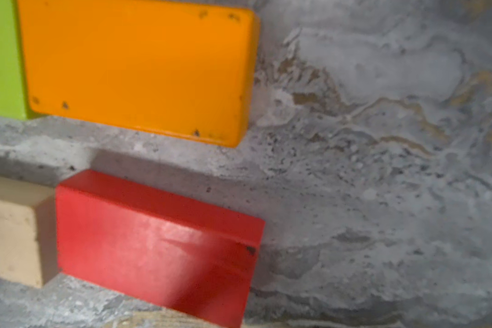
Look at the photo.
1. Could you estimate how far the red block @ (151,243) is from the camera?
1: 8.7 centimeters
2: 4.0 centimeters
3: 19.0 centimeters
1
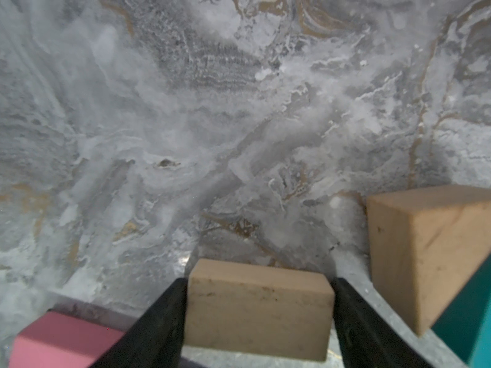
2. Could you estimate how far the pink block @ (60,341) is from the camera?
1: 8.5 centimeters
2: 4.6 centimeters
1
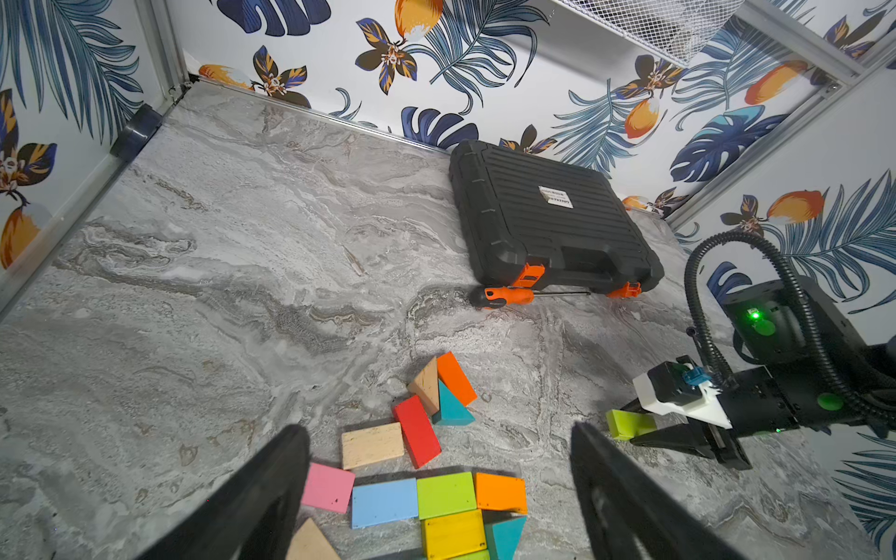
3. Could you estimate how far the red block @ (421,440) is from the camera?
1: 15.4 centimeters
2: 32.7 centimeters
2
